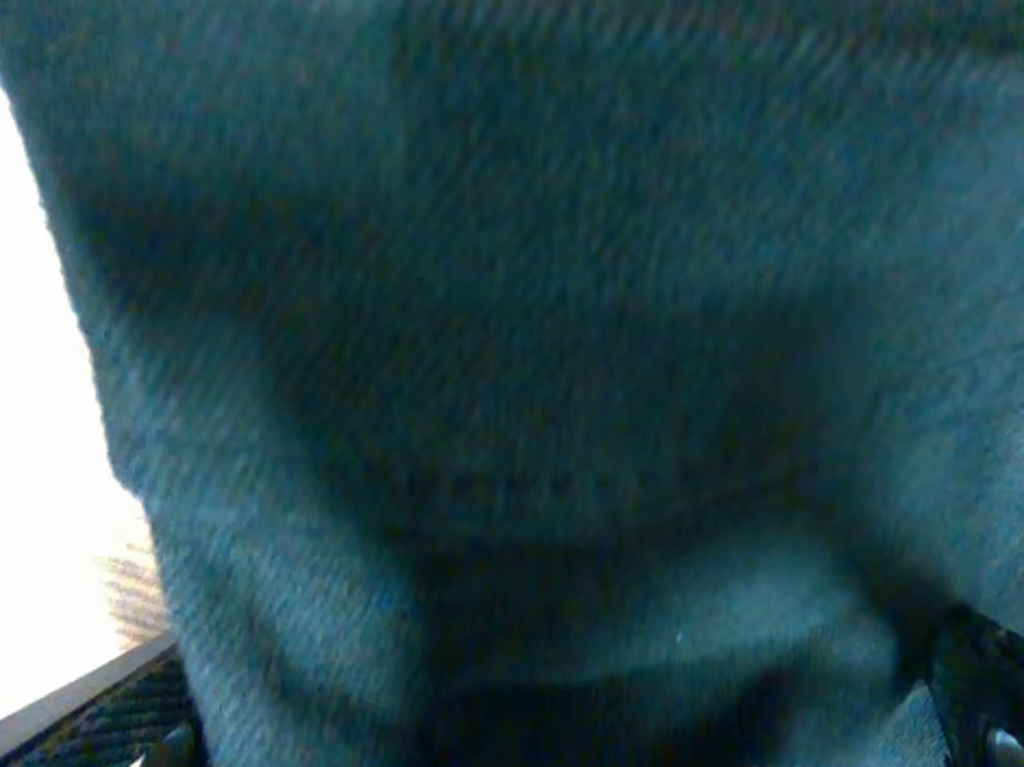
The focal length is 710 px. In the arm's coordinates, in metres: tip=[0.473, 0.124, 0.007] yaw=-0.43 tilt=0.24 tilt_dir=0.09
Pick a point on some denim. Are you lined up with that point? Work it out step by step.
Denim: at (675, 335)
Going straight down, the gripper lands at: (591, 642)
Error right in the picture ≈ 0.009 m
Error up in the picture ≈ 0.043 m
Picture right, in the arm's axes = (cos(yaw), sin(yaw)) = (cos(-0.43), sin(-0.43)) = (0.909, -0.417)
Picture up, in the arm's axes = (-sin(yaw), cos(yaw)) = (0.417, 0.909)
Move = error right × picture right + error up × picture up = 0.009 × (0.909, -0.417) + 0.043 × (0.417, 0.909) = (0.026, 0.035) m
Target = tip + move = (0.473, 0.124) + (0.026, 0.035) = (0.499, 0.159) m
Distance to move = √(0.026² + 0.035²) = 0.044 m
Lined up (within 0.02 m)? 0.044 ≥ 0.02, so no
